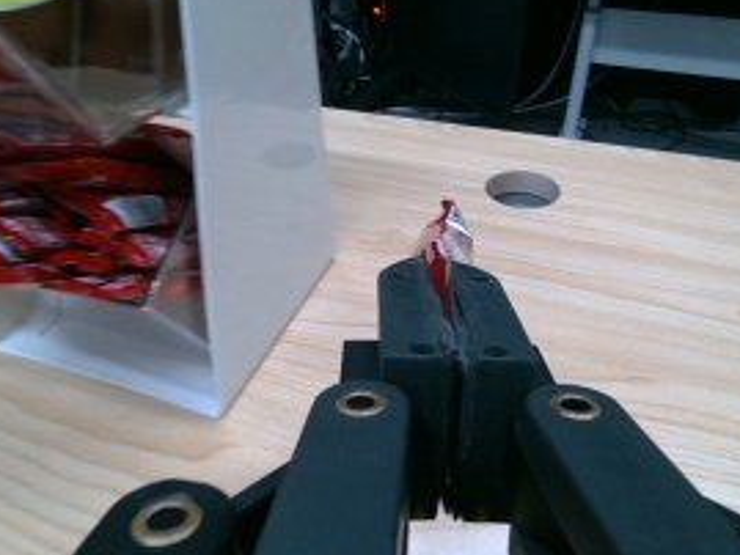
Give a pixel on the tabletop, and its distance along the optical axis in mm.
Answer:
(697, 320), 297 millimeters
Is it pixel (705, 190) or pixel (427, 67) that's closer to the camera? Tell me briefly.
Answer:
Pixel (705, 190).
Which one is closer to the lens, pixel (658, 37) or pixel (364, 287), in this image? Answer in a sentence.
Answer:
Pixel (364, 287) is nearer.
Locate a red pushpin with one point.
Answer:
I can't spot any red pushpin.
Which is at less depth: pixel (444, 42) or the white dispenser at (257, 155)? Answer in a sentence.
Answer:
That would be the white dispenser at (257, 155).
